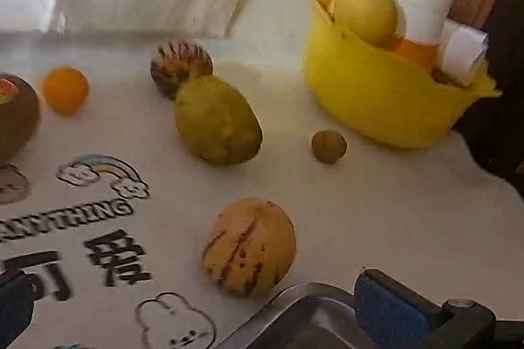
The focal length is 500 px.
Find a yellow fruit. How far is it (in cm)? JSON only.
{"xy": [248, 252], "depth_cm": 24.8}
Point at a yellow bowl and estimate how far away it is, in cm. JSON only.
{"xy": [367, 87], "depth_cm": 40.7}
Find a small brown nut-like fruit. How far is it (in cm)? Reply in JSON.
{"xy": [326, 144], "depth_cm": 39.7}
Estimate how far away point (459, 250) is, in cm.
36.3
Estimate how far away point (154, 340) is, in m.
0.23
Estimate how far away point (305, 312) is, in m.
0.27
